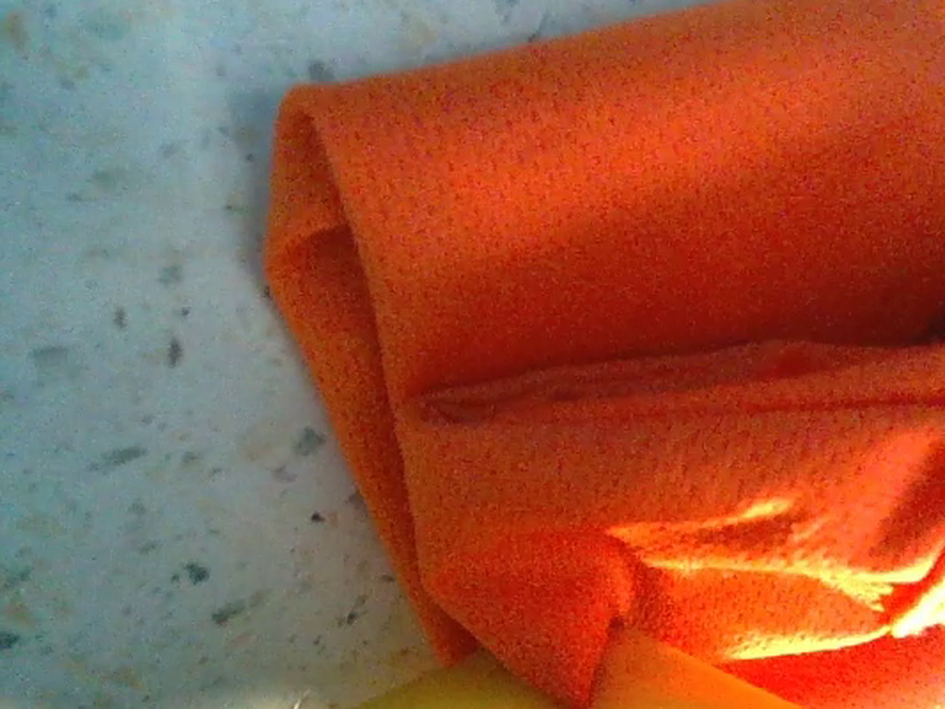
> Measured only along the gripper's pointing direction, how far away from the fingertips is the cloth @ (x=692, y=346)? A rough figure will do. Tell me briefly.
14 millimetres or so.
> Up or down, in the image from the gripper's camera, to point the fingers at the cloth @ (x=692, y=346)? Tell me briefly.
Up, in its own frame.
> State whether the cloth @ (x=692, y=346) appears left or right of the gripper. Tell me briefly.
The cloth @ (x=692, y=346)? right.
